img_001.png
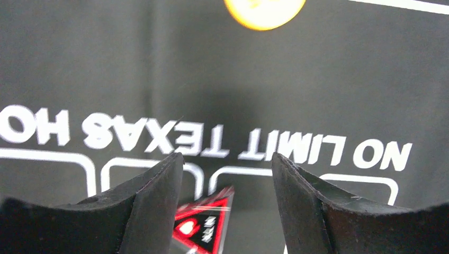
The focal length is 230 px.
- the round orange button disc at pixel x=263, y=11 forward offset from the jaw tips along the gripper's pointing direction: 6.7 cm
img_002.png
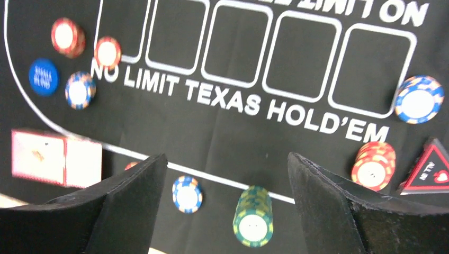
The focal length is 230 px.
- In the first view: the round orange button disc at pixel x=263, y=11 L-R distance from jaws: 2.4 cm to the right
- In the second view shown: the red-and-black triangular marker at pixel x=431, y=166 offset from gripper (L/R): 22.5 cm to the right
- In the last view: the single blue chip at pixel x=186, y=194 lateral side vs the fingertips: Left
